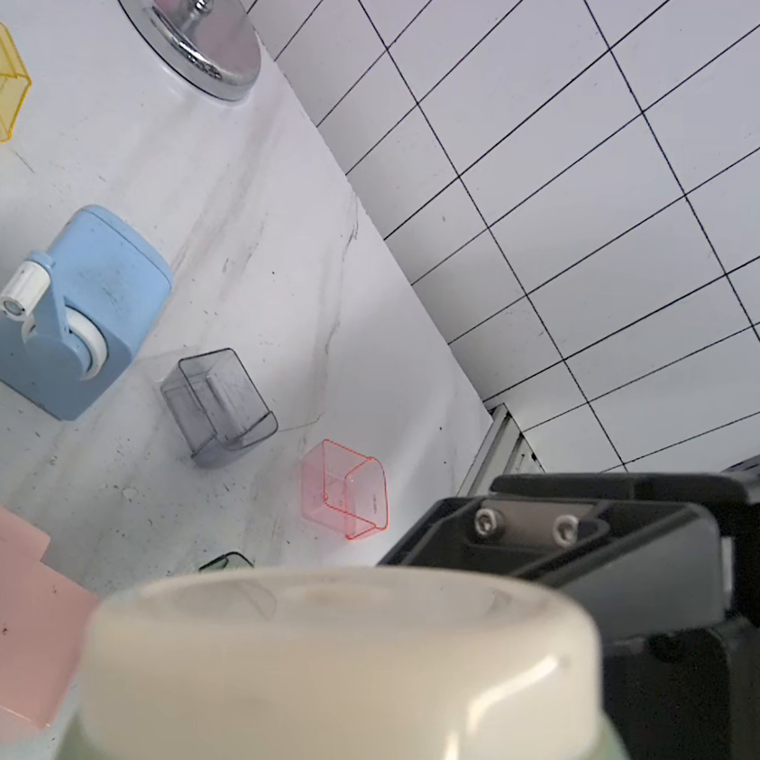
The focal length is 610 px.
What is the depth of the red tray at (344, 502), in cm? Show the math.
Real size ≈ 7.2 cm
Edges: (344, 446), (344, 537)
Size in pixels = 537 - 446 = 91 px
Distance from the camera = focal length · real size / size in pixels = 610 · 7.2 / 91 = 48.3 cm
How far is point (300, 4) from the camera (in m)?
0.644
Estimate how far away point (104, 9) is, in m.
0.474
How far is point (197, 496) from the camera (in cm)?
36.9
